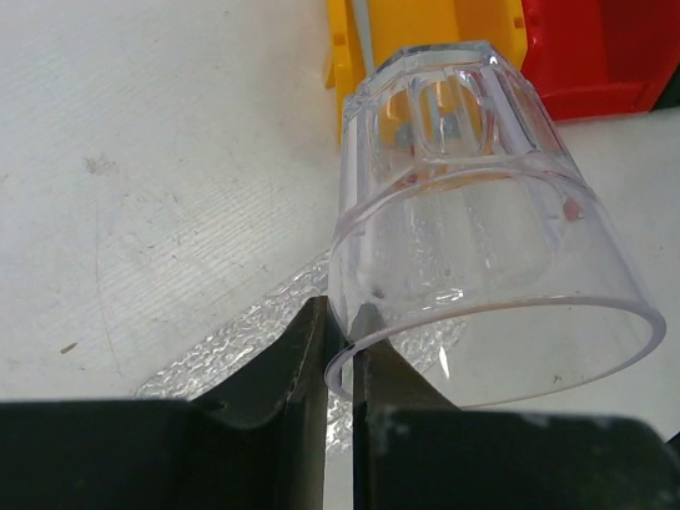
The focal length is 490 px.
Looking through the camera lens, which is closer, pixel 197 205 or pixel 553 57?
pixel 197 205

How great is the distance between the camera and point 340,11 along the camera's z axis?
0.934 ft

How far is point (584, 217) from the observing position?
10.7 centimetres

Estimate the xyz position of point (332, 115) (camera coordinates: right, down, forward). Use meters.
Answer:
(-0.005, -0.104, 0.364)

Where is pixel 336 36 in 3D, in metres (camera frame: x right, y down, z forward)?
(-0.002, -0.127, 0.286)

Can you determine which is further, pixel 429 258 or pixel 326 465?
pixel 429 258

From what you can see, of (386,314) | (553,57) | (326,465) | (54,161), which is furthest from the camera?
(553,57)

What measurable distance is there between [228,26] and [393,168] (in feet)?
0.950

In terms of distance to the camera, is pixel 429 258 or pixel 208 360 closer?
pixel 429 258

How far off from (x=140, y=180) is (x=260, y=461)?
0.339 metres

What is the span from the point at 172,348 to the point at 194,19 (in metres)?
0.235

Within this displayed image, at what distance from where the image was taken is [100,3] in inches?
13.47

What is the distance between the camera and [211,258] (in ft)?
1.176

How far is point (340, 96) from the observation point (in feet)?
0.997

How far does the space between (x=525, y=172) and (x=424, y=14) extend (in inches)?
12.12

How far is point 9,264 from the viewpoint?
1.122 feet

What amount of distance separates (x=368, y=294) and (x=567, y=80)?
1.183 feet

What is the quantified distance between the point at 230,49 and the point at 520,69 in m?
0.202

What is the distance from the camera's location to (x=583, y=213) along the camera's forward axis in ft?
0.353

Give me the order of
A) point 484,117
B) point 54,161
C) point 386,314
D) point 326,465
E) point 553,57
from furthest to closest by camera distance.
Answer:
point 553,57, point 54,161, point 484,117, point 386,314, point 326,465

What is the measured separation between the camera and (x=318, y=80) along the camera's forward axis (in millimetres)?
362

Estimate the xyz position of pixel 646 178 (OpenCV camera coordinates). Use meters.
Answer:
(0.258, -0.064, 0.398)

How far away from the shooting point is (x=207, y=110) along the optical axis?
35.4 centimetres
